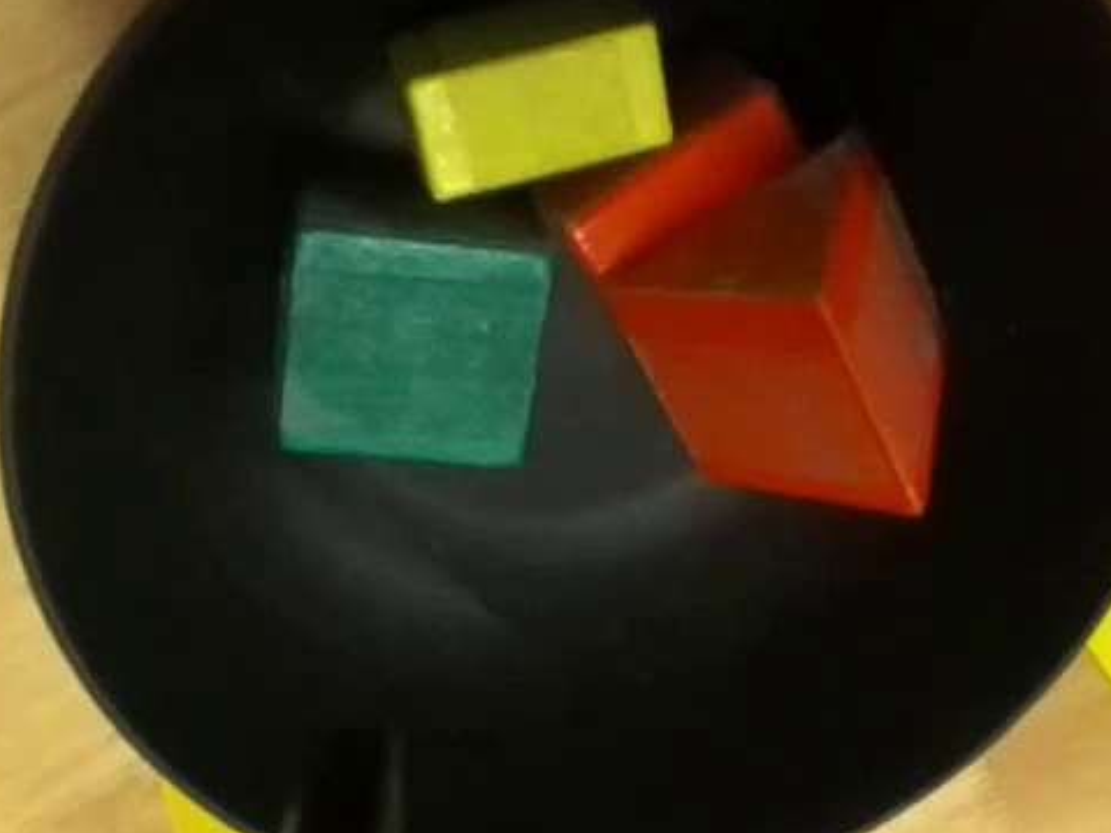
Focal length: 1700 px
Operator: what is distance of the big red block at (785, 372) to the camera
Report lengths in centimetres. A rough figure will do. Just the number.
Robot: 25
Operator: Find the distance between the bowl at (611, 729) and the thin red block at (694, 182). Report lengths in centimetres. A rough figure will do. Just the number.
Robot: 10
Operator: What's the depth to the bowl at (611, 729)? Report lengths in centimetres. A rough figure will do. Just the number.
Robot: 30
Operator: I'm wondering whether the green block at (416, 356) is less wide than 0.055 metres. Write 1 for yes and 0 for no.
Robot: 1
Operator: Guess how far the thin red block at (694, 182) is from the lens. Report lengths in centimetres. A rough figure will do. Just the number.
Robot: 26
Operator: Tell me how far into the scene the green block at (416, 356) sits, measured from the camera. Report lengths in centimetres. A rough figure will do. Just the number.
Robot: 27
